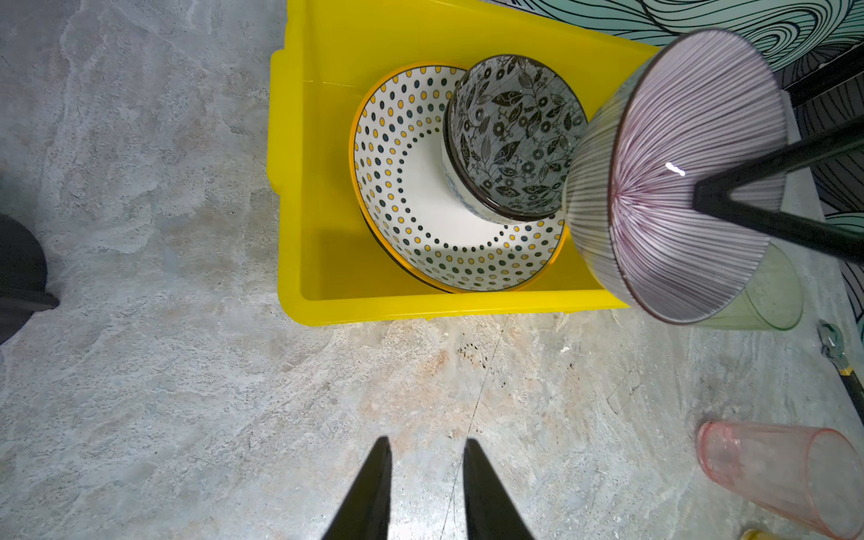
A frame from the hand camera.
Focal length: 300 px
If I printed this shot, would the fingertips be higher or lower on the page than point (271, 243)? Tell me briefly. In the shot, the fingertips appear lower than point (271, 243).
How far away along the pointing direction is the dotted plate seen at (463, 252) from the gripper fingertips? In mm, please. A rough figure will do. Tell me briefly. The dotted plate: 189 mm.
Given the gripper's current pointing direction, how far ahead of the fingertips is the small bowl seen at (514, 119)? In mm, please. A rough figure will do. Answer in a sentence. I'd say 234 mm.
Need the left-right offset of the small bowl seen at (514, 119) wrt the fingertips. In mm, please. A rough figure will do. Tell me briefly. 82 mm to the right.
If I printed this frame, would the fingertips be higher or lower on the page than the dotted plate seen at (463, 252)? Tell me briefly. In the frame, the fingertips appear lower than the dotted plate seen at (463, 252).
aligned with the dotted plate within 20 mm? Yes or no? no
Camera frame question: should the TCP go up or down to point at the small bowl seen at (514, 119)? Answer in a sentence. Head up to aim at the small bowl seen at (514, 119).
